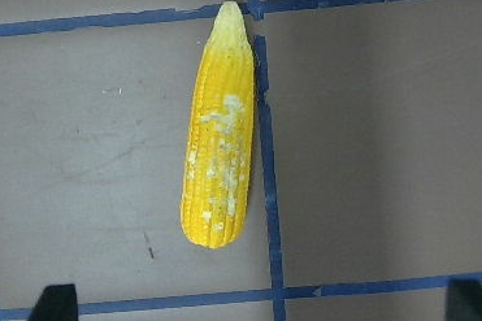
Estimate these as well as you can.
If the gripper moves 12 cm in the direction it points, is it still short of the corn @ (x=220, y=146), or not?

Yes

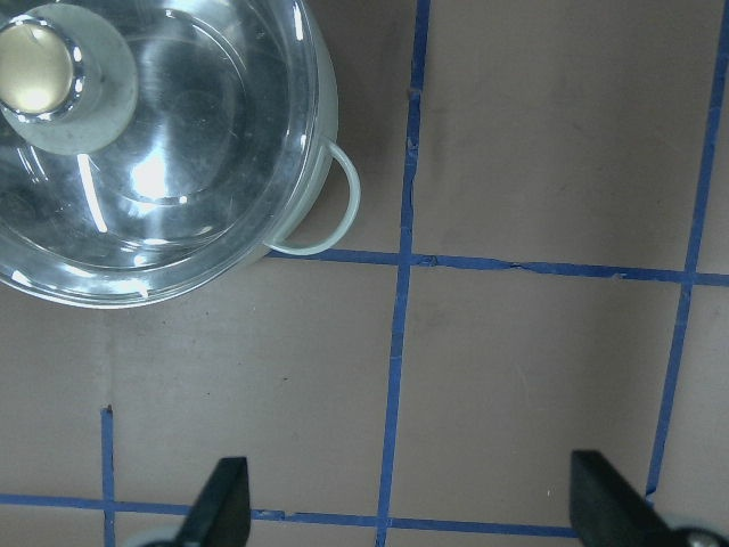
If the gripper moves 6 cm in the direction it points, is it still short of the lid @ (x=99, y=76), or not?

Yes

